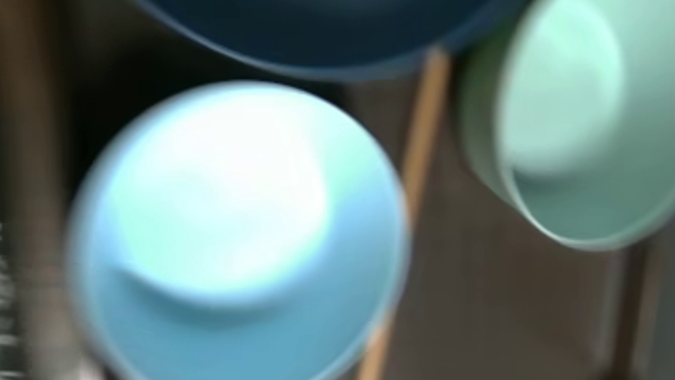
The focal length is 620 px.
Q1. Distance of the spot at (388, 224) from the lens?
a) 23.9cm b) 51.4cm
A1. a

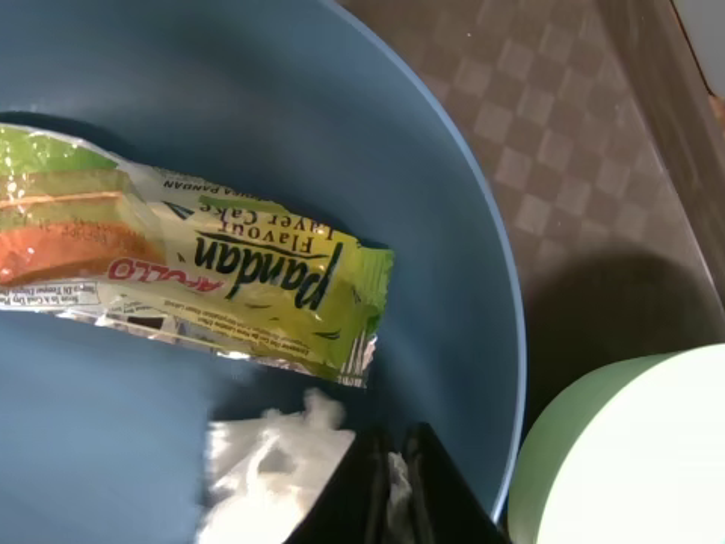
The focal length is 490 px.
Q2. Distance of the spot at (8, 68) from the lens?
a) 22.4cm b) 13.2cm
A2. b

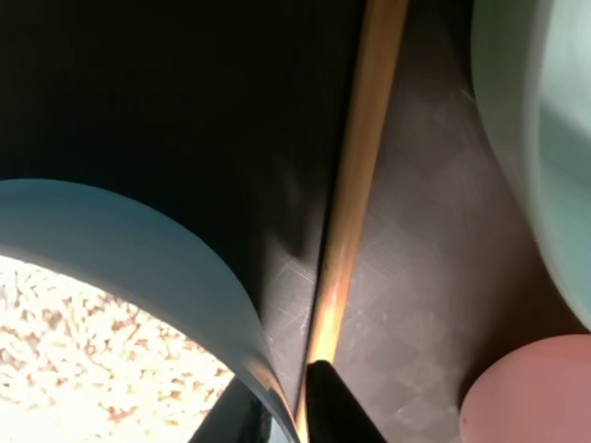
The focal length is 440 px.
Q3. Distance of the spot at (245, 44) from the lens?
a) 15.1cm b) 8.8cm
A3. b

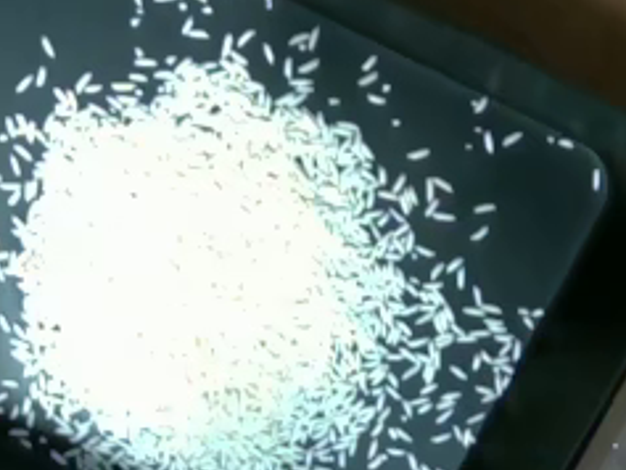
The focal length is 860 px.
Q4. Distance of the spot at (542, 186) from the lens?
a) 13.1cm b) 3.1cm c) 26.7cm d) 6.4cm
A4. c

